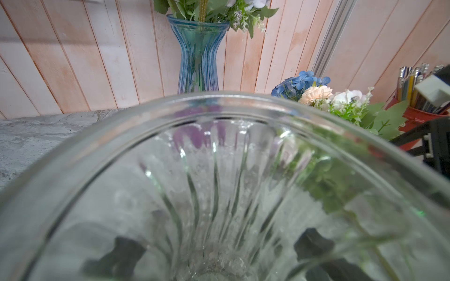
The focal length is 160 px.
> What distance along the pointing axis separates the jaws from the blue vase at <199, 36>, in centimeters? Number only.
21.3
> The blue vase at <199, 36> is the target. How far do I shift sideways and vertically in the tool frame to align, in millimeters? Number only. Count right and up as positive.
[-32, 116]
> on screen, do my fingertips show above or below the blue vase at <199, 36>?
below
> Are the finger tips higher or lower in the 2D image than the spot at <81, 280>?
higher
